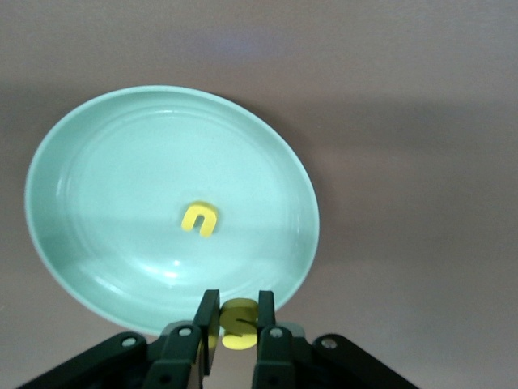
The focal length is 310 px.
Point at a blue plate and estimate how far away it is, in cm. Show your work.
Position in the image: (119, 170)
Endpoints: (31, 235), (307, 175)
Apparent size = √((307 - 31)² + (235 - 175)²) = 282 px
Physical size ≈ 19.3 cm
Distance from the camera = focal length × physical size / apparent size = 310 × 19.3 / 282 = 21.2 cm
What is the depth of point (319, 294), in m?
0.275
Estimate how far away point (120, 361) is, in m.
0.101
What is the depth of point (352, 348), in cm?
10.8
